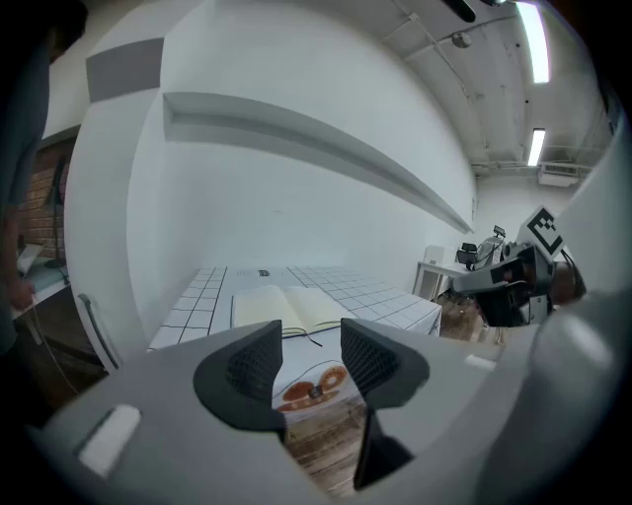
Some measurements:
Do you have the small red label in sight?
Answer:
no
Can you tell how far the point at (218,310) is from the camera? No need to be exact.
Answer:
Approximately 0.31 meters.
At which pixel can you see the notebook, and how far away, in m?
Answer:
(287,308), 0.36 meters
